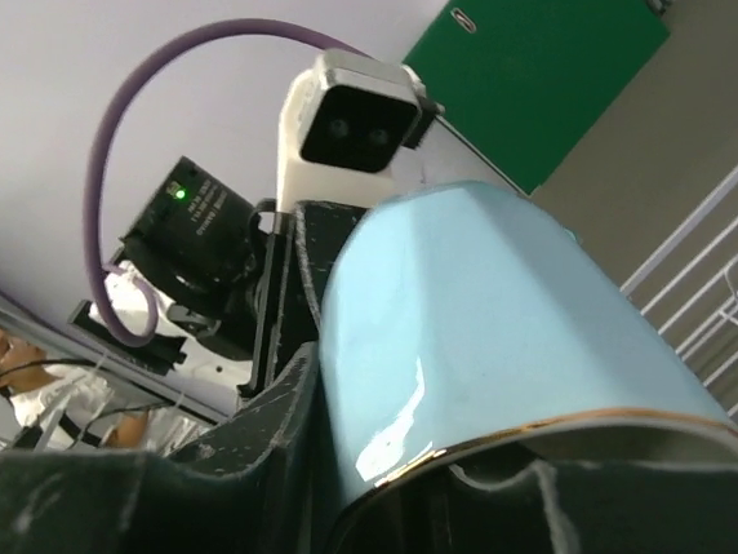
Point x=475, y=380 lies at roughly 8.3cm from the camera.
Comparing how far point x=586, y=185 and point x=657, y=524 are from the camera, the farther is point x=586, y=185.
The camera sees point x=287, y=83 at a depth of 74.8cm.
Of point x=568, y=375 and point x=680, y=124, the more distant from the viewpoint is point x=680, y=124.
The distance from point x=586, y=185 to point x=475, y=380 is 69.9cm.
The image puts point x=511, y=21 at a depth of 70.9cm.
